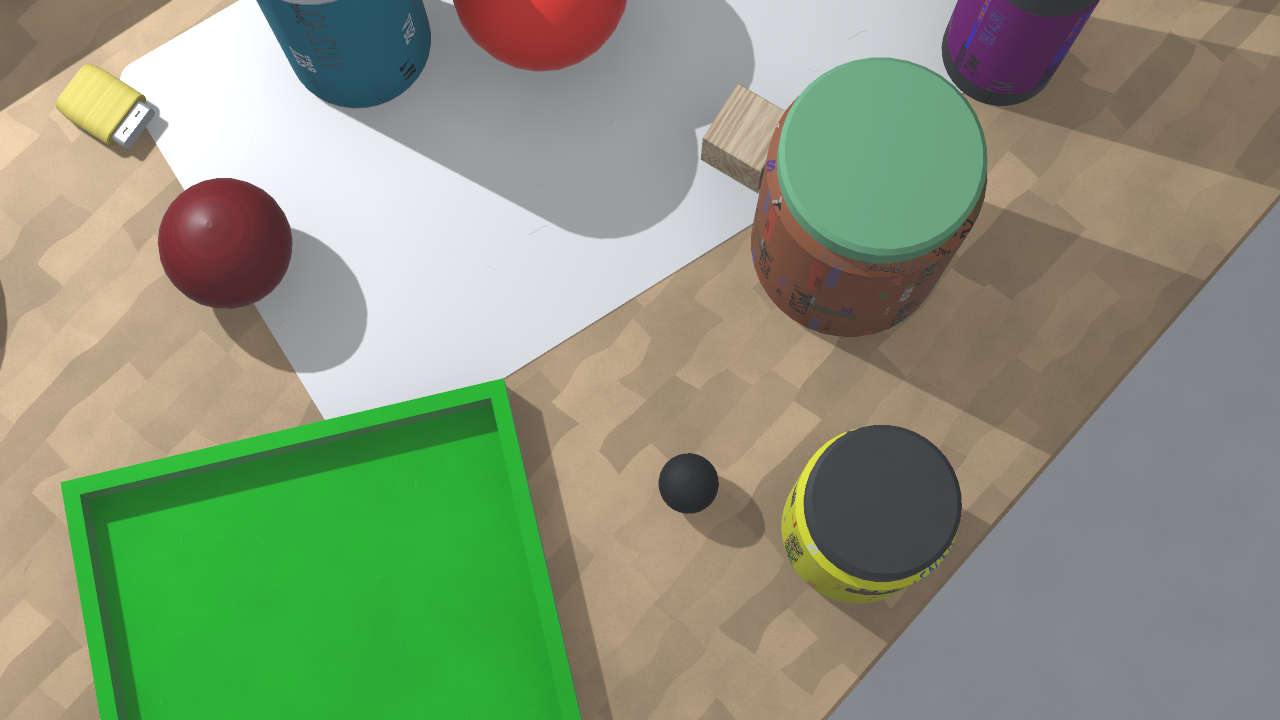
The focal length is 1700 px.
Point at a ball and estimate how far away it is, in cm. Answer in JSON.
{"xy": [225, 243], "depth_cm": 71.1}
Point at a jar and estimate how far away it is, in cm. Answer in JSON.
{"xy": [867, 195], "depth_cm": 63.9}
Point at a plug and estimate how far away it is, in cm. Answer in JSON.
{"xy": [105, 106], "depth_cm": 76.9}
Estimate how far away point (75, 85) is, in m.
0.77
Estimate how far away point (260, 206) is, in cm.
72.3
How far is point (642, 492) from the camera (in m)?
0.74
